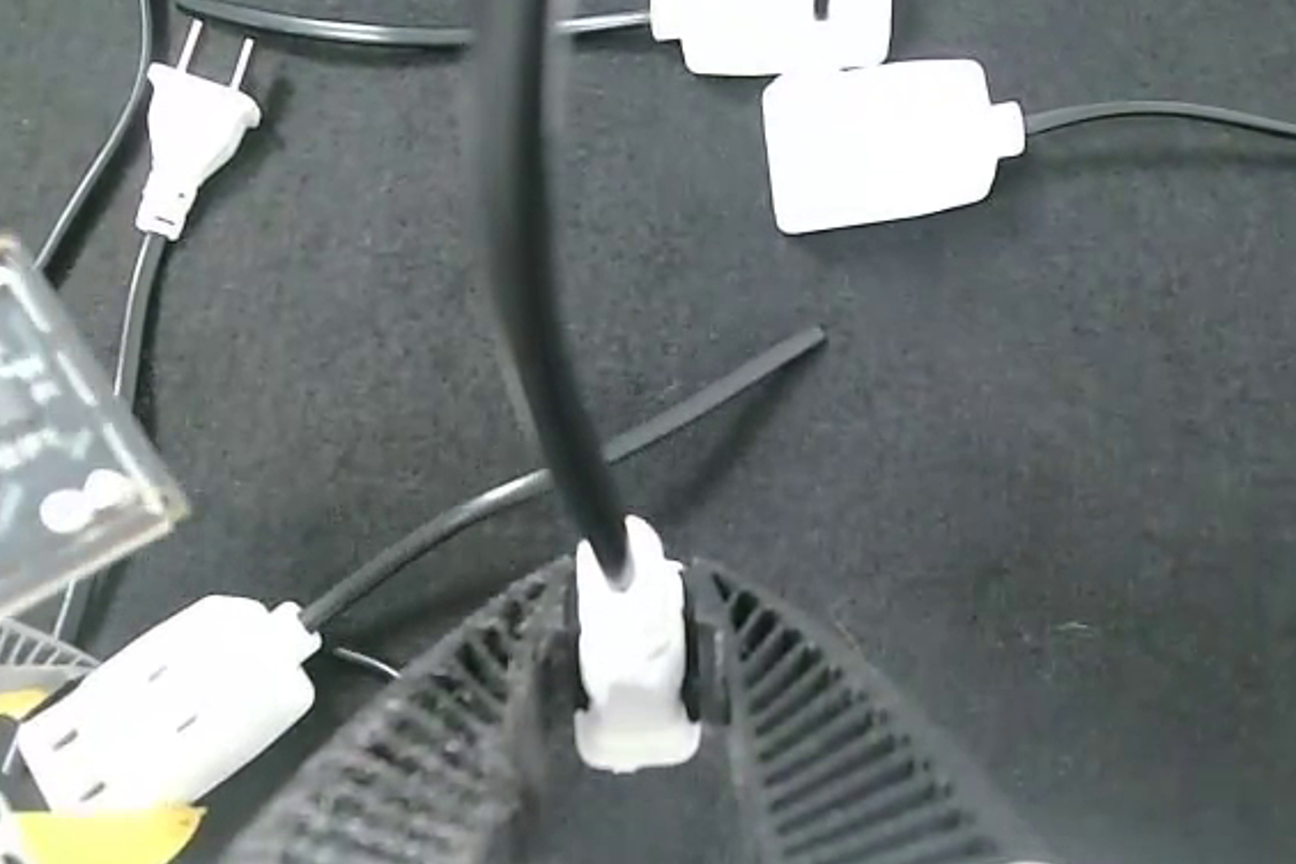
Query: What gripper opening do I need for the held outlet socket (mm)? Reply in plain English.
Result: Looks like 32 mm.
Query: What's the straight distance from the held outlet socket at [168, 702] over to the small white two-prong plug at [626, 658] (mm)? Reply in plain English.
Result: That's roughly 125 mm.
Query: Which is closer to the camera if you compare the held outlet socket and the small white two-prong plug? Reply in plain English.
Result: It looks like the small white two-prong plug is nearer.
